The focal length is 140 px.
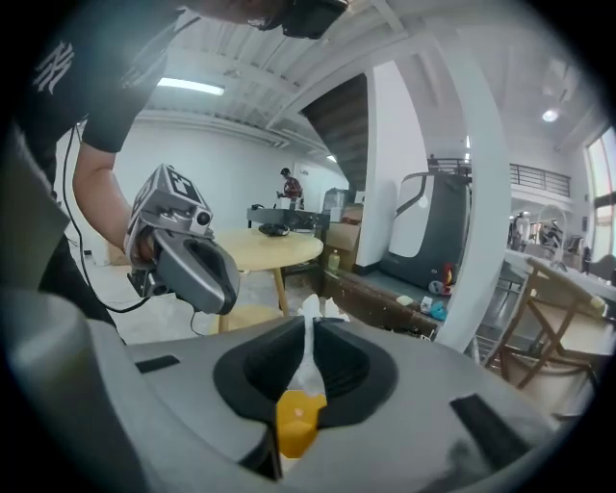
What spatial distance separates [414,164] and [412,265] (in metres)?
1.939

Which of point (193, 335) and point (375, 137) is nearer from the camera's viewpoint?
point (193, 335)

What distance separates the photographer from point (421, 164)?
90.70 inches

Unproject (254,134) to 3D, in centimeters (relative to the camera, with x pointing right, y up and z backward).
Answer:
(-108.8, 237.7, -257.7)

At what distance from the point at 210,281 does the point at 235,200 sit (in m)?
3.420

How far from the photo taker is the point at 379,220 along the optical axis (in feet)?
4.464

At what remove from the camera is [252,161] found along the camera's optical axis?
301.7 centimetres

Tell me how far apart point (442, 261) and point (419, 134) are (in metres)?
2.949

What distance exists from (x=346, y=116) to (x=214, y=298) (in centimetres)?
285.0

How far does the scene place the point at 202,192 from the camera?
2.545 meters

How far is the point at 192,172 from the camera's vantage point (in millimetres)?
2324

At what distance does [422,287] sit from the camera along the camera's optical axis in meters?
1.067

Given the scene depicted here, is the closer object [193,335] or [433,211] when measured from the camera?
[193,335]

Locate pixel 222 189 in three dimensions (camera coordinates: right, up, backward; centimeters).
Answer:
(-177.3, 123.1, -278.5)

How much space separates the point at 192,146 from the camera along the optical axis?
2.171 metres

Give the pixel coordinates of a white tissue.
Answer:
(310, 352)

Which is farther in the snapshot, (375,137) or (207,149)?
(207,149)

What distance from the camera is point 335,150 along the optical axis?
102.64 inches
